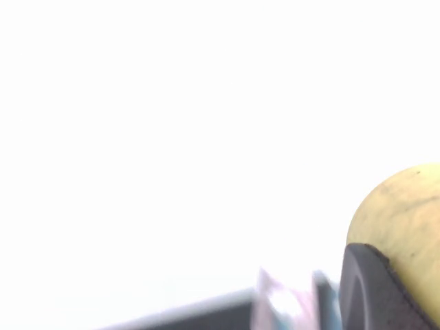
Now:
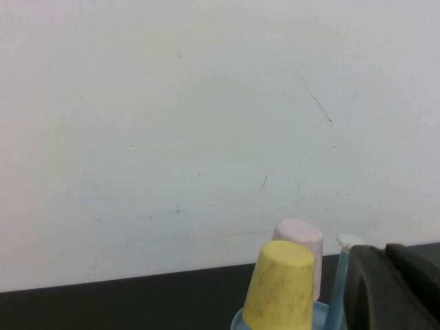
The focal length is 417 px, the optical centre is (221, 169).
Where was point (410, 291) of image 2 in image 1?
on the gripper
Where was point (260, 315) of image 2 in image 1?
out of view
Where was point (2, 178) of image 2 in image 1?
out of view
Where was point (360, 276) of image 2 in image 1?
on the gripper
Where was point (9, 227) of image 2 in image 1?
out of view
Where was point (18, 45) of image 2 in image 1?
out of view
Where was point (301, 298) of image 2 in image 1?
out of view
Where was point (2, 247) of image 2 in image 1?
out of view
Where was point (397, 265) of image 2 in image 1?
on the gripper
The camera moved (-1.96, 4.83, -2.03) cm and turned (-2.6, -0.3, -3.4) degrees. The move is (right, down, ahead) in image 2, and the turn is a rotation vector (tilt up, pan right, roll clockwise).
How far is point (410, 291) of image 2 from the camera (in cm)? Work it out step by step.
In image 1: it moves with the camera, so can't triangulate
Estimated depth: about 8.9 cm
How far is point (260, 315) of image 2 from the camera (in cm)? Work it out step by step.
In image 1: out of view, so can't triangulate
Estimated depth: about 42.5 cm
